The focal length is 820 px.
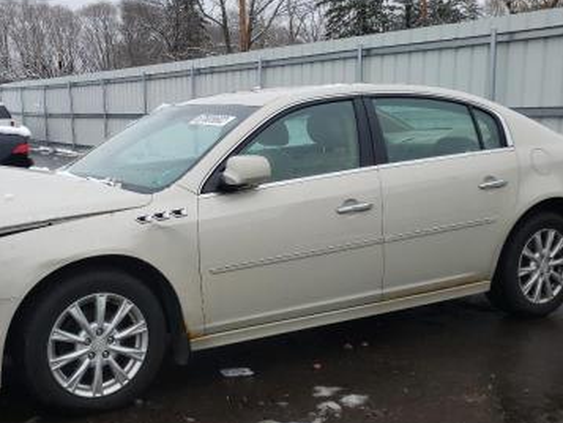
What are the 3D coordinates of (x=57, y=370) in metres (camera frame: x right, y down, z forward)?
(-1.07, 0.76, 3.82)

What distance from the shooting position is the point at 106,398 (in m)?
3.96

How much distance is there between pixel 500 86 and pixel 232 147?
763 centimetres

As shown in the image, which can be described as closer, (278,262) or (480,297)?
(278,262)

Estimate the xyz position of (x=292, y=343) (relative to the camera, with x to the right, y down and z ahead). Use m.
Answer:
(0.07, 0.85, 5.25)

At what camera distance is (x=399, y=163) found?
16.3ft

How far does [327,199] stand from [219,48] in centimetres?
5806

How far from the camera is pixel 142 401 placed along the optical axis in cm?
418

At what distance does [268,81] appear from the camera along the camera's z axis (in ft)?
51.6

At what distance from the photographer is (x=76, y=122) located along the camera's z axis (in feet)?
79.2

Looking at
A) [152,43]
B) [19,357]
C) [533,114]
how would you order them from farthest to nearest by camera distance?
[152,43] → [533,114] → [19,357]

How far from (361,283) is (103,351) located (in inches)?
62.7

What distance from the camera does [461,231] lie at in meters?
5.17

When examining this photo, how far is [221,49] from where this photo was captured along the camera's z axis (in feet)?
198

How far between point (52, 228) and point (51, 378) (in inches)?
28.2

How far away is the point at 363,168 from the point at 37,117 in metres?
24.9

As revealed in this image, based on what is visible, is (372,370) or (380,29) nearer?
(372,370)

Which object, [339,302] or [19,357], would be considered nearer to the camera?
[19,357]

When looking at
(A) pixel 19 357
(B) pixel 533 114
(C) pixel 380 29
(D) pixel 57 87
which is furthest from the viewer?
(C) pixel 380 29

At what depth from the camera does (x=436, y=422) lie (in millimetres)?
3995

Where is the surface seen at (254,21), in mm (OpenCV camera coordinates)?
(-1930, -13193, 58254)

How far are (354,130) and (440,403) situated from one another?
5.43ft

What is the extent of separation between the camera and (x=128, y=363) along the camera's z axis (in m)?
4.03
